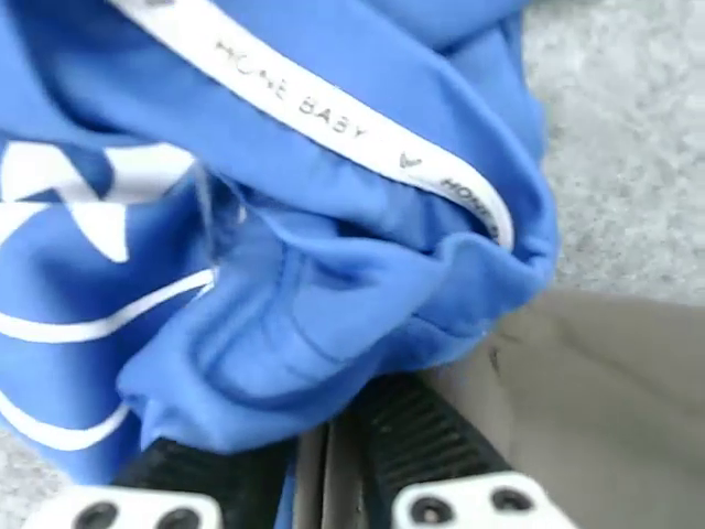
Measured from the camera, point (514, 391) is 136 mm away.
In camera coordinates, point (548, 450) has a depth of 138 mm.
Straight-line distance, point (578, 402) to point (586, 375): 8 mm.
